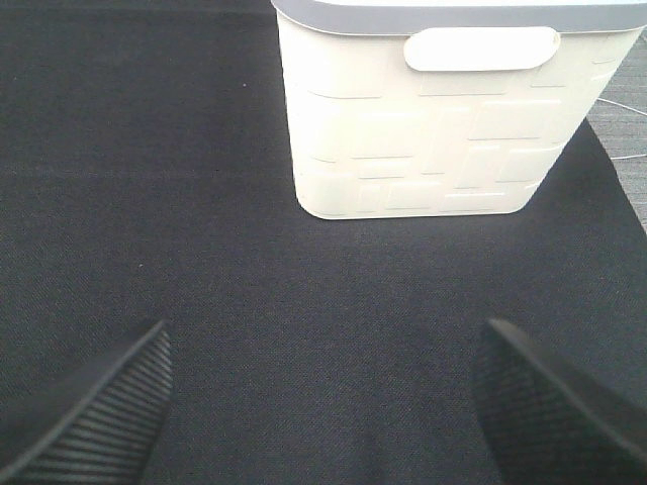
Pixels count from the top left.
Input: what's the real distance the spot at 165,90 to the white bin located at 434,111
A. 0.30 m
B. 0.64 m
Output: A. 0.30 m
Input: I need to know if the spot at 590,435 is closer than 0.2 m to the camera.
A. No
B. Yes
Output: B. Yes
Input: What's the range from the camera to the white bin located at 434,111?
A. 0.32 m
B. 0.46 m
C. 0.15 m
D. 0.22 m
Output: A. 0.32 m
